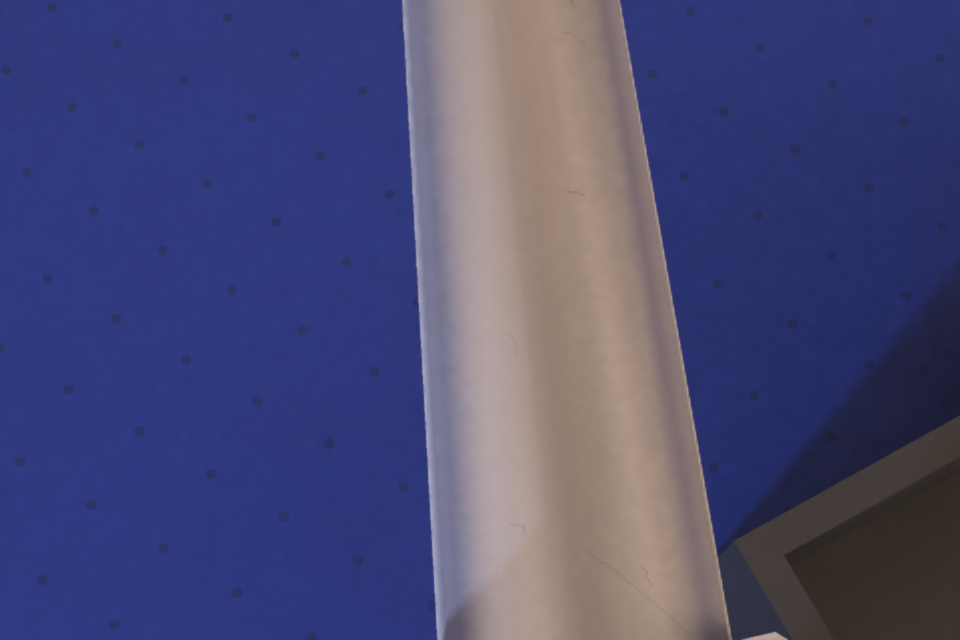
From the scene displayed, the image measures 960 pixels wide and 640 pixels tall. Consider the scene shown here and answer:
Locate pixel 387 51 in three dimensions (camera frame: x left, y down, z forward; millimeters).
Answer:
(48, -140, 838)

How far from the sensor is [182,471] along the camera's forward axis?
777 millimetres

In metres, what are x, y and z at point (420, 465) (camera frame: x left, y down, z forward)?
(0.029, 0.070, 0.777)

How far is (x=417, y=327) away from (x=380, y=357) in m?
0.024

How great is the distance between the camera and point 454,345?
26.8cm

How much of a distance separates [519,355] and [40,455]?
1.868ft

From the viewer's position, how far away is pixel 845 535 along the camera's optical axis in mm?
763

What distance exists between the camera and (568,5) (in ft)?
1.013

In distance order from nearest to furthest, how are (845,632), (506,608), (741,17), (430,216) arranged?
(506,608)
(430,216)
(845,632)
(741,17)

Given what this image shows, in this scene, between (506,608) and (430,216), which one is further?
(430,216)

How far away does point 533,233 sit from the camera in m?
0.272

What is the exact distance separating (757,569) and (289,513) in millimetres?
263

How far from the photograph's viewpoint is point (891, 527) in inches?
30.08

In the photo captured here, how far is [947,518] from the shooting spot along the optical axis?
765 millimetres

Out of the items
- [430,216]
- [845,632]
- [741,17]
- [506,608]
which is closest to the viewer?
[506,608]

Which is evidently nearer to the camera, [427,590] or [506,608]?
[506,608]

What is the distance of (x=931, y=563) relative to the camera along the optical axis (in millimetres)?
759

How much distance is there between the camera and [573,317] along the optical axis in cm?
26.1

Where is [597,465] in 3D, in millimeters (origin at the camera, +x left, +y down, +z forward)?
(-18, 22, 244)

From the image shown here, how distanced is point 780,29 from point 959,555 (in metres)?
0.284

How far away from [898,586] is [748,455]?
9.2 centimetres

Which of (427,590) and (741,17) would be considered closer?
(427,590)

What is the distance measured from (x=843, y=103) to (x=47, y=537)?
45.3 centimetres
